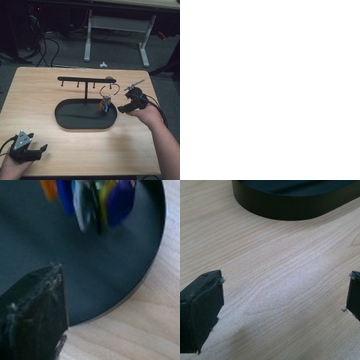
The spot at pixel (x=45, y=233) or the blurred keys at (x=85, y=183), which one's closer?
I'd say the blurred keys at (x=85, y=183).
The blurred keys at (x=85, y=183) to the spot at pixel (x=45, y=233), how far?
Estimated: 68 mm.
How far from the camera would you say the spot at pixel (x=133, y=355) is?
The depth is 202 mm.
closer one? the spot at pixel (x=59, y=318) / the spot at pixel (x=86, y=293)
The closer one is the spot at pixel (x=59, y=318).
Please give distance of the spot at pixel (x=59, y=318) from the spot at pixel (x=133, y=355).
I get 125 mm.
Give me the depth of the spot at pixel (x=173, y=299).
It's about 204 mm away.
Looking at this photo, what's the depth of the spot at pixel (x=119, y=296)?
The camera is 209 mm from the spot at pixel (x=119, y=296).
